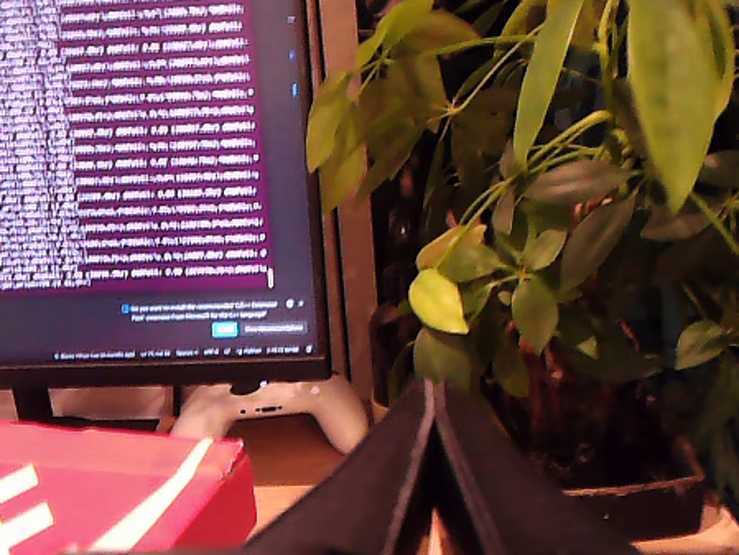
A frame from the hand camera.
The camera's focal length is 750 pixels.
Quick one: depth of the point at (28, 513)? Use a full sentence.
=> From the lens, the point at (28, 513) is about 38.7 centimeters away.
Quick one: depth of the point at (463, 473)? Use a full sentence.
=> From the lens, the point at (463, 473) is about 9.7 centimeters away.
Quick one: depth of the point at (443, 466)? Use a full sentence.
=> From the lens, the point at (443, 466) is about 11.0 centimeters away.
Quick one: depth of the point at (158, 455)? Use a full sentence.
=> From the lens, the point at (158, 455) is about 42.5 centimeters away.
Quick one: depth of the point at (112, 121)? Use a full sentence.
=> From the lens, the point at (112, 121) is about 47.8 centimeters away.
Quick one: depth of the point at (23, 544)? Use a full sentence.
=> From the lens, the point at (23, 544) is about 36.4 centimeters away.
